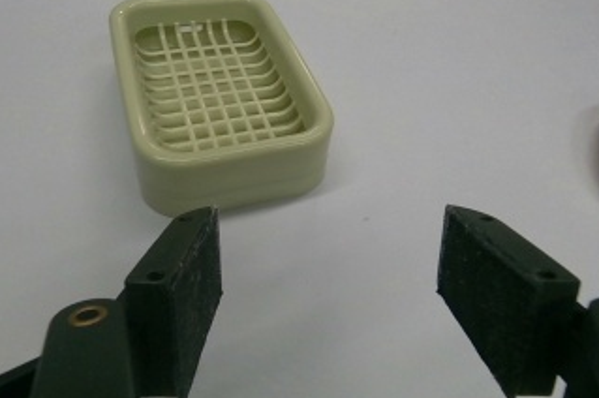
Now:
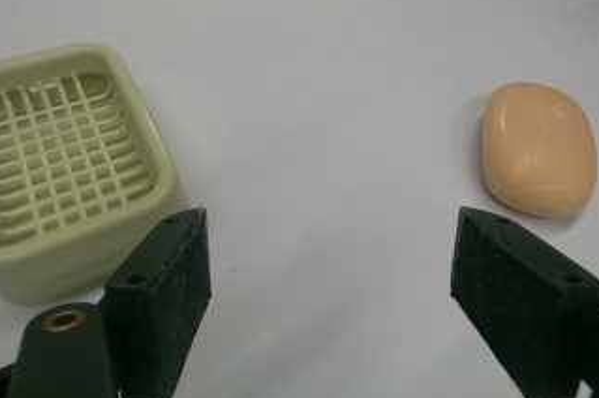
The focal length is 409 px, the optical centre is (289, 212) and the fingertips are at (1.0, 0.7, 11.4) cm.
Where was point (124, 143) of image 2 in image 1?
[272, 87]
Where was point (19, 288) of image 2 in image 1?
[167, 196]
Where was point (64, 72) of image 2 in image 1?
[216, 16]
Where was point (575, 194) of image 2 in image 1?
out of view
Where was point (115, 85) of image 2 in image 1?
[265, 33]
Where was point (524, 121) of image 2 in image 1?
out of view
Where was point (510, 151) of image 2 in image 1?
out of view
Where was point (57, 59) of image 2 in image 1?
[213, 3]
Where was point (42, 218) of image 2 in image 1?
[197, 138]
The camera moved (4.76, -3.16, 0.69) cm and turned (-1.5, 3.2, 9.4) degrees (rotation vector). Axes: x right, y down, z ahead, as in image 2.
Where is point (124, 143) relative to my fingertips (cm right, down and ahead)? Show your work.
In image 1: (272, 87)
Lens distortion: small
With the camera's turn undone = (272, 87) rotated by (1.5, -3.2, -9.4) degrees = (228, 81)
Disparity in x = 228 - 124 = 104 px
Pixels from centre = 228 - 289 = -61 px
Depth = (focal length × move right - pixels from centre × move ahead) / disparity = (409 × 4.76 - (-61) × 0.69) / 104 = (1946.84 - (-42.09)) / 104 = 1988.93 / 104 = 19.1 cm
Right of the camera = (x - centre x) × depth / focal length = (124 - 289) × 19.1 / 409 = -7.7 cm
Down from the camera = (y - centre y) × depth / focal length = (143 - 212) × 19.1 / 409 = -3.2 cm
Offset = (right, down, depth) - fingertips = (-7.7, -3.2, 19.1) - (1.0, 0.7, 11.4) = (-8.7, -3.9, 7.7) cm
Is that point where the fingertips would close? no
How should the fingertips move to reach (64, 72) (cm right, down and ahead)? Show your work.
In image 1: (216, 16)
Lens distortion: small
With the camera's turn undone = (216, 16) rotated by (1.5, -3.2, -9.4) degrees = (158, 17)
Disparity in x = 158 - 64 = 94 px
Pixels from centre = 158 - 289 = -131 px
Depth = (focal length × move right - pixels from centre × move ahead) / disparity = (409 × 4.76 - (-131) × 0.69) / 94 = (1946.84 - (-90.39)) / 94 = 2037.23 / 94 = 21.7 cm
Right of the camera = (x - centre x) × depth / focal length = (64 - 289) × 21.7 / 409 = -11.9 cm
Down from the camera = (y - centre y) × depth / focal length = (72 - 212) × 21.7 / 409 = -7.4 cm
Offset = (right, down, depth) - fingertips = (-11.9, -7.4, 21.7) - (1.0, 0.7, 11.4) = (-12.9, -8.1, 10.3) cm
Is that point where the fingertips would close? no
